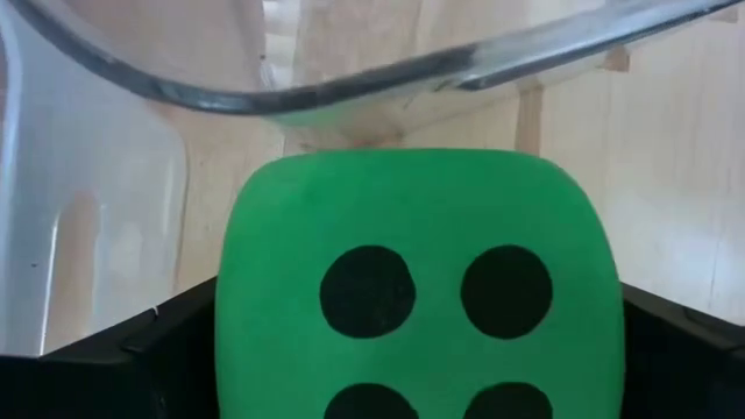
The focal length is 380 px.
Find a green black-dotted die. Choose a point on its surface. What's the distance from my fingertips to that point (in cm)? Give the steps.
Where the fingertips would meet: at (409, 279), depth: about 11.0 cm
Green black-dotted die: at (419, 268), depth: about 6.9 cm
Forward = object depth - fingertip depth = 6.9 - 11.0 = -4.1 cm
Right of the fingertips: about -0.2 cm
Down from the fingertips: about -0.9 cm
Distance = sqrt(forward^2 + right^2 + down^2) = sqrt((-4.1)^2 + (-0.2)^2 + (-0.9)^2) = 4.2 cm
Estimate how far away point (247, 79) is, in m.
0.14
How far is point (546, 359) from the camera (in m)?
0.07
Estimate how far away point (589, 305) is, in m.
0.07
